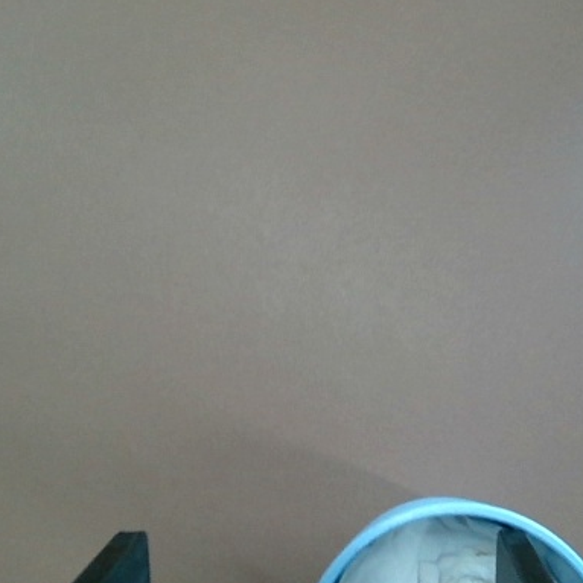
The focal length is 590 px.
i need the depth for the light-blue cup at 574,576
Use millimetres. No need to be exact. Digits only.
207

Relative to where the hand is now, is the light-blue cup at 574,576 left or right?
right

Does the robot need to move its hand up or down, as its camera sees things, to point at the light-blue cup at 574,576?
down

